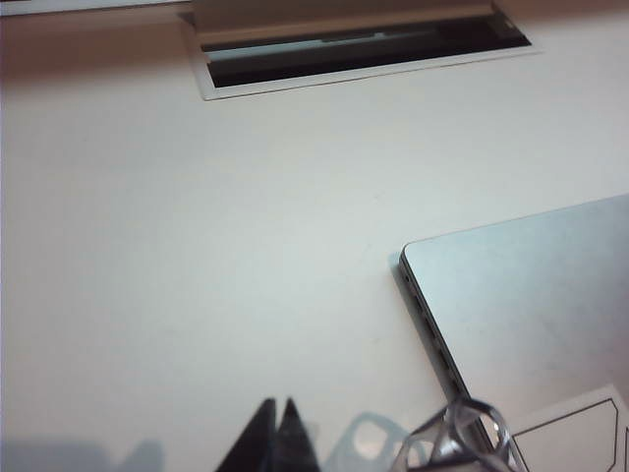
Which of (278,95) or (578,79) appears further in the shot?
(578,79)

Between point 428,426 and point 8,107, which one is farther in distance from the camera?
point 8,107

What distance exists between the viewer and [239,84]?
43.2cm

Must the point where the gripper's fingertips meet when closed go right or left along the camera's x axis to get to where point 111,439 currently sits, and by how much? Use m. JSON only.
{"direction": "left", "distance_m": 0.114}

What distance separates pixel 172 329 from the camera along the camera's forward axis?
29.8cm

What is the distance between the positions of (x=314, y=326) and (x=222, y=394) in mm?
74

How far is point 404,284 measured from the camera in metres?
0.337

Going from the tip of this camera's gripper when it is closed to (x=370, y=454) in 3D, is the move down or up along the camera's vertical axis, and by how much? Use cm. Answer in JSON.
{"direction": "down", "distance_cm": 9.4}

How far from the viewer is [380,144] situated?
1.352ft

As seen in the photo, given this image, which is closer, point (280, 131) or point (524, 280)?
point (524, 280)

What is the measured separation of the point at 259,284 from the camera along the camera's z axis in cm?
32.2

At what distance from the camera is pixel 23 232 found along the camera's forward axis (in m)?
0.321

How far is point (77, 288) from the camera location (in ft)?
1.000

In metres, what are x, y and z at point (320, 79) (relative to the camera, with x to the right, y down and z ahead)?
(-0.002, -0.159, 0.450)

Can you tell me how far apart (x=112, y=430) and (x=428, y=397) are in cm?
19.5

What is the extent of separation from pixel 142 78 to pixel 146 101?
32 mm

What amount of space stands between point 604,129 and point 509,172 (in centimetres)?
13.9

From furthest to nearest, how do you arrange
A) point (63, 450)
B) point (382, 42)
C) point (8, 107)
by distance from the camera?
point (382, 42) > point (8, 107) > point (63, 450)

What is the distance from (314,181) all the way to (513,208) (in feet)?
0.574

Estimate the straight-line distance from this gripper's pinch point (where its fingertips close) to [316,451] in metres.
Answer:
0.197

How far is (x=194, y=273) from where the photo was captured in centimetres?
32.1

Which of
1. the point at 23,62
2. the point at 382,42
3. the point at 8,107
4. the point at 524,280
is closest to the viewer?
the point at 524,280

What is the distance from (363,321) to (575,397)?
14.2cm

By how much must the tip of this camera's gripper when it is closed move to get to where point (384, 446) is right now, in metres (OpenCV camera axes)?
(0.047, 0.091, 0.181)

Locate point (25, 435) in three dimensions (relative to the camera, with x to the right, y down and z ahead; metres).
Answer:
(-0.171, 0.114, 0.256)

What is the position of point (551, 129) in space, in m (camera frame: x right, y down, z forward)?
(0.230, -0.109, 0.451)

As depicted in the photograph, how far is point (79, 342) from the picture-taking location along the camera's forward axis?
0.940ft
